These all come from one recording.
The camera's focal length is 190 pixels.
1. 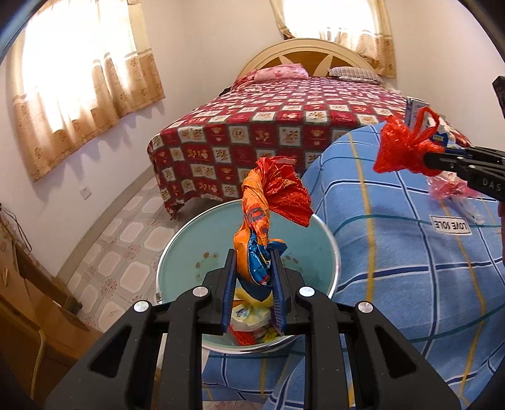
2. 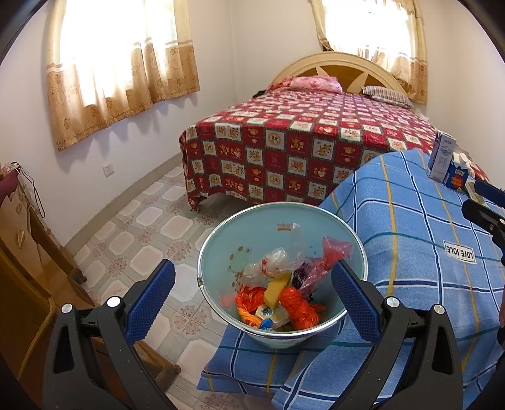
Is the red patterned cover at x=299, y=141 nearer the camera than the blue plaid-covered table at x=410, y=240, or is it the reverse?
The blue plaid-covered table.
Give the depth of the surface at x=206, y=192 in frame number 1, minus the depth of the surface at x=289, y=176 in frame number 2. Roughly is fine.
0.17 m.
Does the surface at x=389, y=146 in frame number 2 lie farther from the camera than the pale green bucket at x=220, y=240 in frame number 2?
Yes.
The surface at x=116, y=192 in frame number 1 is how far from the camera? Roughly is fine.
1.40 m.
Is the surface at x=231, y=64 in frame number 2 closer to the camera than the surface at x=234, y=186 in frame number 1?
No.
